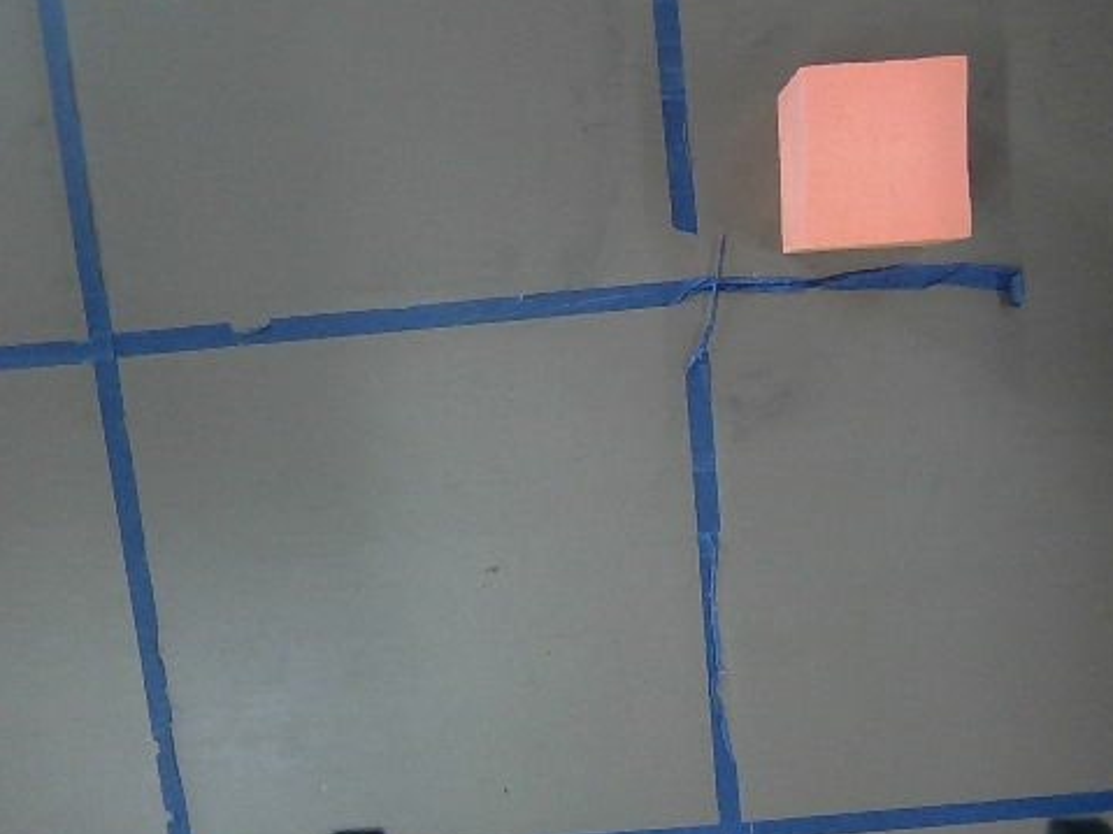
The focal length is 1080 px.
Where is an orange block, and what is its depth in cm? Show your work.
Location: (874, 177)
Edge pixels: (869, 63), (881, 244)
Size in pixels = √((881 - 869)² + (244 - 63)²) = 181 px
True size ≈ 6.2 cm
Depth = focal length × true size / size in pixels = 1080 × 6.2 / 181 = 37.0 cm
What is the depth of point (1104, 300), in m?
0.443
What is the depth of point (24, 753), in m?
0.476
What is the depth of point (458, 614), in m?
0.466
